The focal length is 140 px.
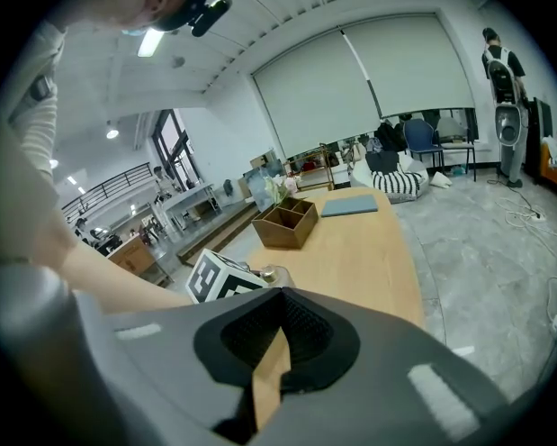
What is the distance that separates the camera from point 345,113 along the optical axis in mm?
1516

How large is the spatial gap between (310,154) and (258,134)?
0.977 meters

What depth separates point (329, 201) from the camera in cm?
60.2

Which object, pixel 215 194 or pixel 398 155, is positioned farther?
pixel 215 194

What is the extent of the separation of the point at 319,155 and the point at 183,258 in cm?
251.5

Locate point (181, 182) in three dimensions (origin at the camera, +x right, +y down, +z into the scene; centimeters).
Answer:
(-371.4, -153.3, 446.1)

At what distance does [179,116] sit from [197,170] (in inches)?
75.83

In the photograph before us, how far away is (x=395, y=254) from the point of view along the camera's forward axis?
0.793 ft

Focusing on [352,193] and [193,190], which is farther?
[193,190]

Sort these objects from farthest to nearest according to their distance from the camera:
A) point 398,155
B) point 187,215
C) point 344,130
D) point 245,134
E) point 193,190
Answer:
1. point 187,215
2. point 193,190
3. point 245,134
4. point 344,130
5. point 398,155

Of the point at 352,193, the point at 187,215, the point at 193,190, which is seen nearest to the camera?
the point at 352,193

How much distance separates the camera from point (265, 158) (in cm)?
223.3

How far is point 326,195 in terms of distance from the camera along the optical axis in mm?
721

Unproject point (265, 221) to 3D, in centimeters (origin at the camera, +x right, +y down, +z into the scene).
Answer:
(-4.2, -0.6, 41.8)

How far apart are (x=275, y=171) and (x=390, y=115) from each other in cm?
188.4

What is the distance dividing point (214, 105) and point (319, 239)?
3.278 meters

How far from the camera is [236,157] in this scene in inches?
101.27

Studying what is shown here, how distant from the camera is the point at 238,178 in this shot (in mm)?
2836

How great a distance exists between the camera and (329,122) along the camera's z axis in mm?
1688

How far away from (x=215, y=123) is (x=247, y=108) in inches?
34.23

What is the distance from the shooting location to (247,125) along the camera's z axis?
6.895 ft

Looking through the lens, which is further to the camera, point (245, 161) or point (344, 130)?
point (245, 161)

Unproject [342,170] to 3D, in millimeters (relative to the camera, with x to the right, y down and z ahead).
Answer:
(939, -771, 1815)
